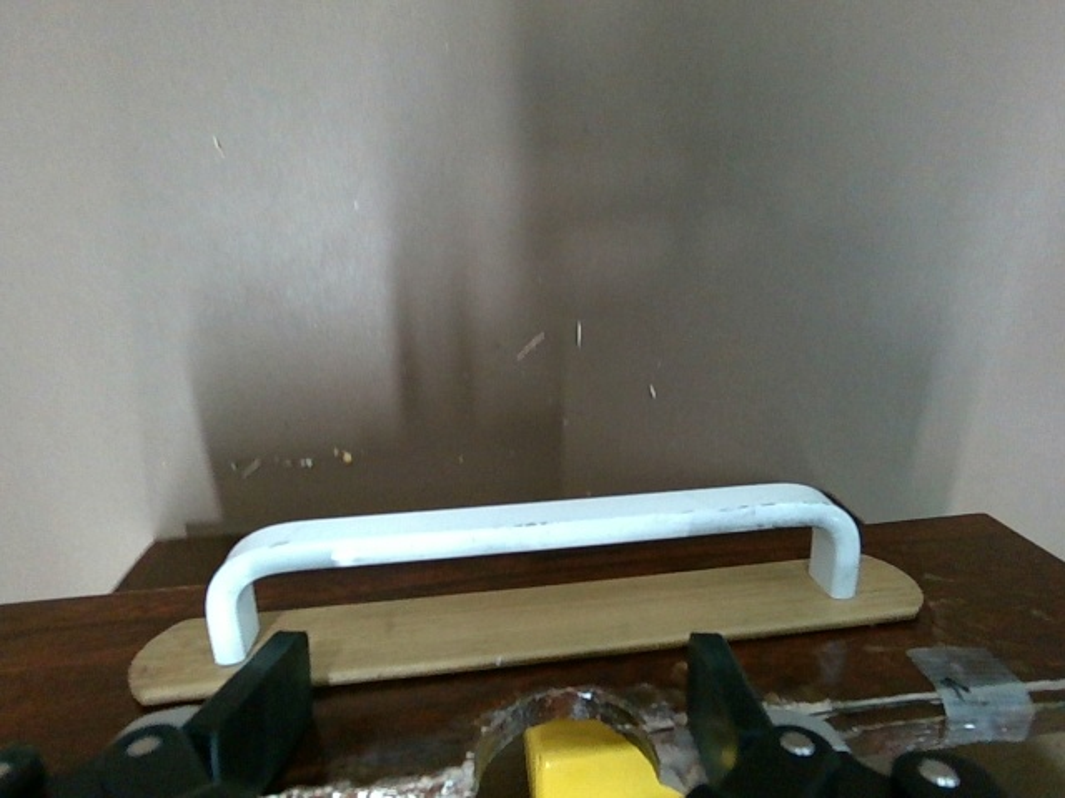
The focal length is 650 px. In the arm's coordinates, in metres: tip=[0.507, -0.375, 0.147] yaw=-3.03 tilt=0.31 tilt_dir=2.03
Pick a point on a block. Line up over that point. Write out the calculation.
Block: at (596, 760)
Where the gripper would land: (497, 649)
Error right in the image ≈ 0.022 m
Error up in the image ≈ -0.018 m
Image right, in the arm's axes = (cos(yaw), sin(yaw)) = (cos(-3.03), sin(-3.03)) = (-0.994, -0.111)
Image up, in the arm's axes = (-sin(yaw), cos(yaw)) = (0.111, -0.994)
Move = error right * image right + error up * image up = 0.022 * (-0.994, -0.111) + (-0.018) * (0.111, -0.994) = (-0.024, 0.015) m
New position = tip + move = (0.507, -0.375) + (-0.024, 0.015) = (0.483, -0.360) m
Length of the move = sqrt((-0.024)^2 + 0.015^2) = 0.028 m
Lined up before the move (within 0.02 m)? 0.028 >= 0.02, so no
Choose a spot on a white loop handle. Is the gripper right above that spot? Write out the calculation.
White loop handle: at (533, 541)
Where the gripper would land: (497, 649)
Error right in the image ≈ 0.010 m
Error up in the image ≈ 0.029 m
Image right, in the arm's axes = (cos(yaw), sin(yaw)) = (cos(-3.03), sin(-3.03)) = (-0.994, -0.111)
Image up, in the arm's axes = (-sin(yaw), cos(yaw)) = (0.111, -0.994)
Move = error right * image right + error up * image up = 0.010 * (-0.994, -0.111) + 0.029 * (0.111, -0.994) = (-0.007, -0.030) m
New position = tip + move = (0.507, -0.375) + (-0.007, -0.030) = (0.500, -0.405) m
Length of the move = sqrt((-0.007)^2 + (-0.030)^2) = 0.031 m
Lined up (within 0.02 m)? 0.031 >= 0.02, so no
